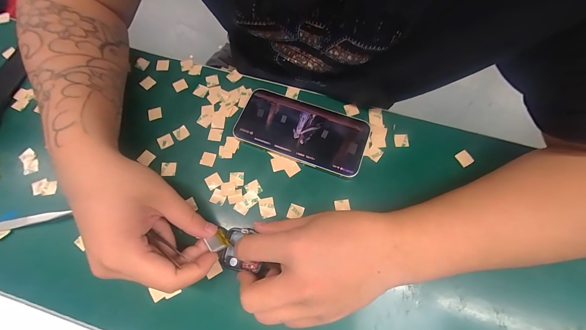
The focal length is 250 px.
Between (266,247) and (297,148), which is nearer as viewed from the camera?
(266,247)

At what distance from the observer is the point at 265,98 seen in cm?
29.7

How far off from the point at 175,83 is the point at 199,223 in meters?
0.19

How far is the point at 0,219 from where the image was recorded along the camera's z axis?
0.26 metres

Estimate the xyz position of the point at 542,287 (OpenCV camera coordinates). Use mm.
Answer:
(233, 115, 233)

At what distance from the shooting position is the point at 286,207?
0.26 m

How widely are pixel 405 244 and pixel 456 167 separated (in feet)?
0.45

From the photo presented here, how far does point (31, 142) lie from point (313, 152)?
32.7 centimetres

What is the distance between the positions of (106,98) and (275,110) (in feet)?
0.55

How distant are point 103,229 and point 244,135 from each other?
15.4 centimetres

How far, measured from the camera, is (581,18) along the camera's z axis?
0.15 meters

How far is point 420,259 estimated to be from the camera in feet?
0.63

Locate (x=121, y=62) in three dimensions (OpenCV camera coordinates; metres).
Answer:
(-0.195, -0.117, 0.284)

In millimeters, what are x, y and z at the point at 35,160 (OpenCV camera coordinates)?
(-289, -5, 280)

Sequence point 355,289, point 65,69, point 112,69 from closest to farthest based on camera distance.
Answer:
point 355,289, point 65,69, point 112,69

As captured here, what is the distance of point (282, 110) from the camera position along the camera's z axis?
29.1 cm

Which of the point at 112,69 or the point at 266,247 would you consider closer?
the point at 266,247

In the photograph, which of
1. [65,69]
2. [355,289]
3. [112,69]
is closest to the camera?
[355,289]

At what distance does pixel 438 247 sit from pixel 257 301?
0.468 feet

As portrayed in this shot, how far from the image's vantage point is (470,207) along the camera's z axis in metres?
0.20

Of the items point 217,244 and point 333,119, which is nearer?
point 217,244

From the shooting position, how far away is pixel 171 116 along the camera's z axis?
0.981 ft

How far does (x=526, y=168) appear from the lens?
21.8cm
